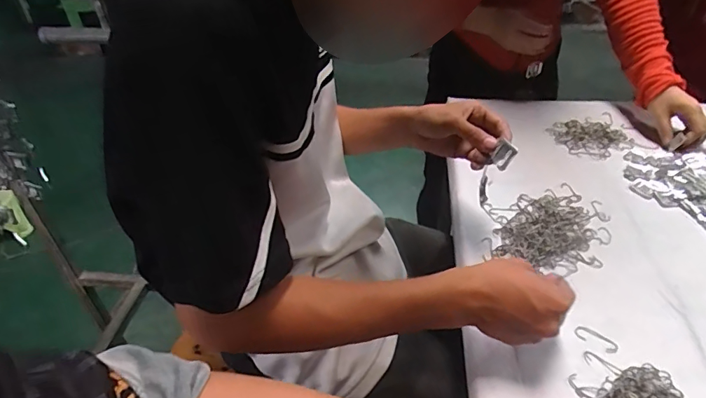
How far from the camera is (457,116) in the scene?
55.2cm

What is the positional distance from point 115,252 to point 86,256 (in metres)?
0.10

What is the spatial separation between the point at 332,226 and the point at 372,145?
0.478 ft

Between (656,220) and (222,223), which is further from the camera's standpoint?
(656,220)

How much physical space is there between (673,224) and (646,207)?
44mm

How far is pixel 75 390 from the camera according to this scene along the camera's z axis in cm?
25.9

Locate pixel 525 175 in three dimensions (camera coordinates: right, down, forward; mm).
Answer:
(275, -37, 721)

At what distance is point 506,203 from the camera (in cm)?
67.1

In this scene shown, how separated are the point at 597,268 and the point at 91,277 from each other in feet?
3.92

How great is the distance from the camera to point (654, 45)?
32.34 inches

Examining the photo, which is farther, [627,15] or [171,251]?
[627,15]

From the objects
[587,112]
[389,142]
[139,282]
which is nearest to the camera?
[389,142]

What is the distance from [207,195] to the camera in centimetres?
43.0

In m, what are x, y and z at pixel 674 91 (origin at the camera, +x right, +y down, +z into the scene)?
(0.554, -0.186, 0.779)

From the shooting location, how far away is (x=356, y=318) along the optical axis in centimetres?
40.0

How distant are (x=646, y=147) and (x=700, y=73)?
42.4 centimetres

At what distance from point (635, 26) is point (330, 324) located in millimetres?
840

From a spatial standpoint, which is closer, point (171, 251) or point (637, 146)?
point (171, 251)

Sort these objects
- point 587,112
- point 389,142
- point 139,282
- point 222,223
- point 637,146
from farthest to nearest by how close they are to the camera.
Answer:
point 139,282
point 587,112
point 637,146
point 389,142
point 222,223

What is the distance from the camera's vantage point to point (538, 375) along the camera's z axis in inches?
17.97

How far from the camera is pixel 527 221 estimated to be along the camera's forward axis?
637 millimetres

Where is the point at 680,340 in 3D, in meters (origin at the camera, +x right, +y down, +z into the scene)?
(0.349, 0.151, 0.482)

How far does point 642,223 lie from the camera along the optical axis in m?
0.64
